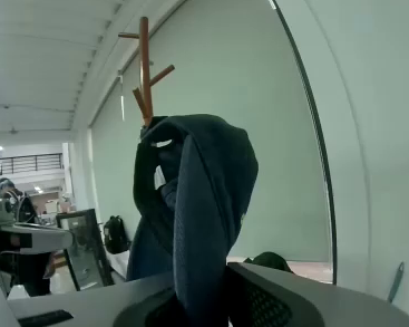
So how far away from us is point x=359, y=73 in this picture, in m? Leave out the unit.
0.302

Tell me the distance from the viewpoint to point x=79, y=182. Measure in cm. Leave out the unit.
367.8

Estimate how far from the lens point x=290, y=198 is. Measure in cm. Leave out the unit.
67.8

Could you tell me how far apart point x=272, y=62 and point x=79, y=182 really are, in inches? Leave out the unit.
179.6

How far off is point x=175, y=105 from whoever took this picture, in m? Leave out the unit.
1.181

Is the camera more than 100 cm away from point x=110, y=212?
Yes

